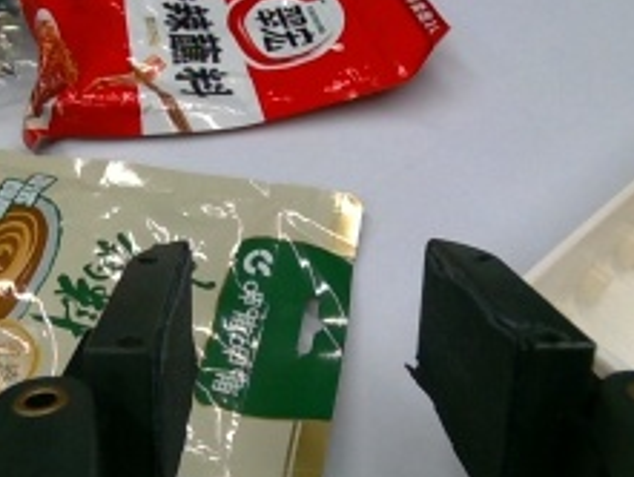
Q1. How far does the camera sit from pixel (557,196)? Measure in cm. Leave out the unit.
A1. 28.0

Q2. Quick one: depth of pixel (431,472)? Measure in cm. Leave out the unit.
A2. 20.1

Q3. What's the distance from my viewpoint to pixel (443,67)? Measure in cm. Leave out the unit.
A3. 33.5

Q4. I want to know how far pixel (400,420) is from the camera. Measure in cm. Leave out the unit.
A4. 21.1

